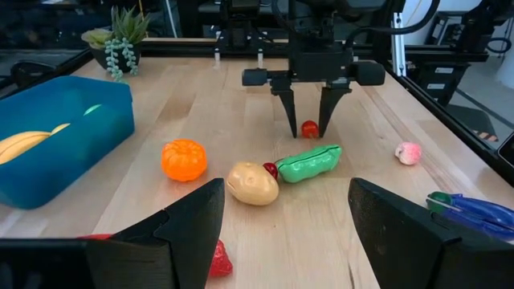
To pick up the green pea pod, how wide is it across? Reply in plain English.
Roughly 0.028 meters.
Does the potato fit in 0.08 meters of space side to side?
Yes.
